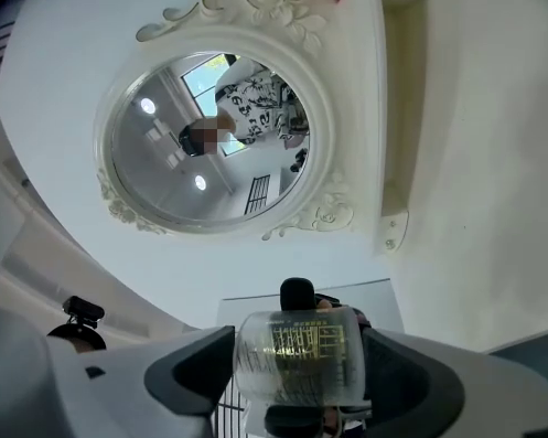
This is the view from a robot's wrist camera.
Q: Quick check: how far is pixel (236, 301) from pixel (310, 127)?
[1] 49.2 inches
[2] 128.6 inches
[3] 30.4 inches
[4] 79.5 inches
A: [1] 49.2 inches
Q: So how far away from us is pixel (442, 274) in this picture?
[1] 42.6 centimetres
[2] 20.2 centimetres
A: [2] 20.2 centimetres
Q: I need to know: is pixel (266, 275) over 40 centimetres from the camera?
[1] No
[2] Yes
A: [2] Yes
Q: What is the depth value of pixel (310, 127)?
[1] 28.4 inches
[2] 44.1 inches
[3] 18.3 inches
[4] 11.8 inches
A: [4] 11.8 inches
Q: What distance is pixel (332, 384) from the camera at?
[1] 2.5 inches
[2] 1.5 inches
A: [1] 2.5 inches
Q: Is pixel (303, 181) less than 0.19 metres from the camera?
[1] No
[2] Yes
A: [1] No
